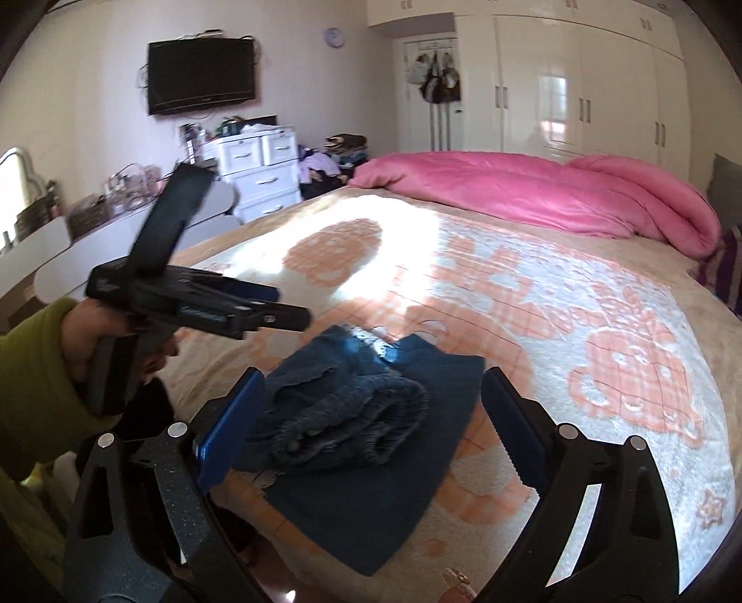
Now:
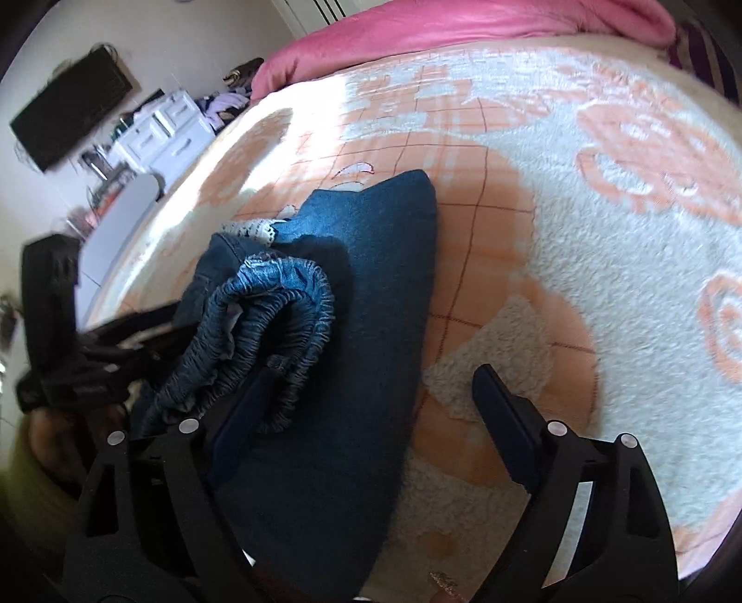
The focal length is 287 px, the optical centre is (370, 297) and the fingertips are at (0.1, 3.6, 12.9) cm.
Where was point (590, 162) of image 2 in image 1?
[577, 377]
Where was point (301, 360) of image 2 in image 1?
[399, 432]
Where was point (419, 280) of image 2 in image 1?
[462, 417]
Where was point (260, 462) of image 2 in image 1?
[347, 477]
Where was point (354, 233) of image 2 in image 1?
[437, 378]
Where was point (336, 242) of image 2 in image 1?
[424, 378]
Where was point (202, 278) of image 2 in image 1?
[328, 356]
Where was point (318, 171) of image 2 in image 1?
[409, 311]
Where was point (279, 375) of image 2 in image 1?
[383, 434]
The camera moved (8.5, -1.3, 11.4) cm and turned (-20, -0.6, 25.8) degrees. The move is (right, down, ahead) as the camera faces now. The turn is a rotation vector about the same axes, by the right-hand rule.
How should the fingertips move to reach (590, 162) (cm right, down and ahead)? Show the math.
In image 1: (577, 377)
Lens distortion: too large to triangulate
Estimated depth ≈ 14.6 cm
Right of the camera ≈ 16.2 cm
Down from the camera ≈ -9.9 cm
From the fingertips = (right, down, depth) − fingertips = (16.2, -9.9, 14.6) − (0.1, 3.6, 12.9) = (16.1, -13.5, 1.7) cm
If I closed now, would that point be between the fingertips? no
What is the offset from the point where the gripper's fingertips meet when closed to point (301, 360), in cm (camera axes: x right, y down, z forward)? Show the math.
In image 1: (399, 432)
Lens distortion: too large to triangulate
Estimated depth ≈ 12.3 cm
Right of the camera ≈ -3.1 cm
Down from the camera ≈ 2.8 cm
From the fingertips = (right, down, depth) − fingertips = (-3.1, 2.8, 12.3) − (0.1, 3.6, 12.9) = (-3.2, -0.8, -0.6) cm
If I closed now, would that point be between the fingertips? maybe
